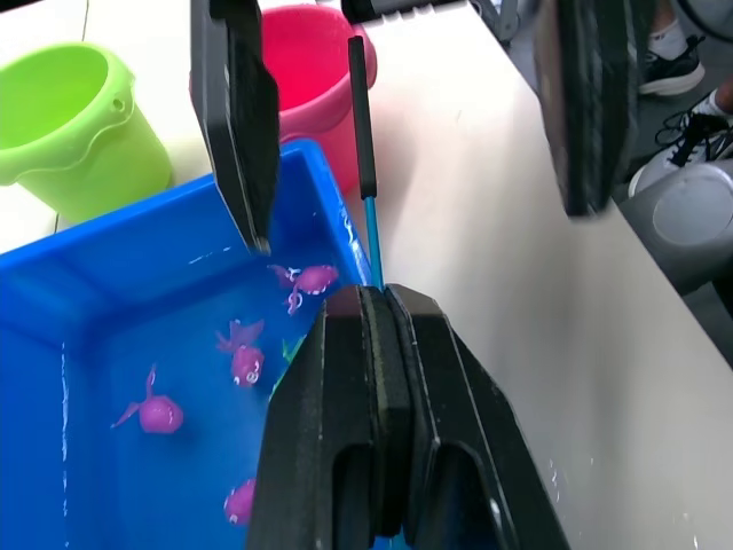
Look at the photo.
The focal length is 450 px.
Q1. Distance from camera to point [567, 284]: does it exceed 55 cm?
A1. Nope

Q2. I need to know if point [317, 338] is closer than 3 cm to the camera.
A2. Nope

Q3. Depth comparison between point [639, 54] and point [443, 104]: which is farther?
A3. Point [443, 104]

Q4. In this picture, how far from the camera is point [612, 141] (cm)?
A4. About 8.7 cm

